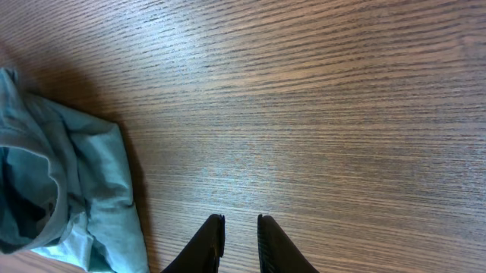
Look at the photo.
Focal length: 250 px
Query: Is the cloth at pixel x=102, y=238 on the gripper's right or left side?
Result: left
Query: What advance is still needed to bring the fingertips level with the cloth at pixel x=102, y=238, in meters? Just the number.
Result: 0.090
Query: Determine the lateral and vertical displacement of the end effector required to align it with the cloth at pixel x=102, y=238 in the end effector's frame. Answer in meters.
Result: left by 0.126, down by 0.106
